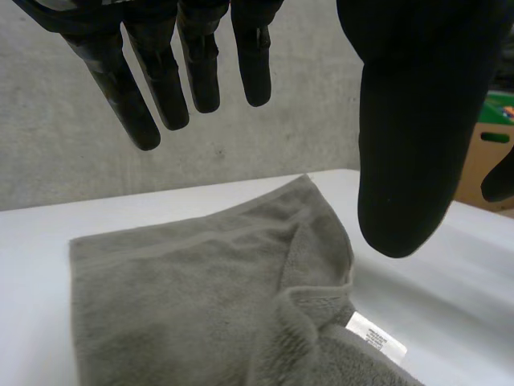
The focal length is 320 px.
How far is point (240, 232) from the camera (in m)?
0.48
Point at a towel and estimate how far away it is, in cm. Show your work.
Location: (233, 297)
Endpoints: (72, 286), (351, 280)
Size in pixels = sqrt((351 - 72)^2 + (286 - 280)^2) = 279 px
Actual size ≈ 31.5 cm
Depth = focal length * actual size / size in pixels = 320 * 31.5 / 279 = 36.1 cm
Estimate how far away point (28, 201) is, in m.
0.58
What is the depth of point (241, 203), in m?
0.64
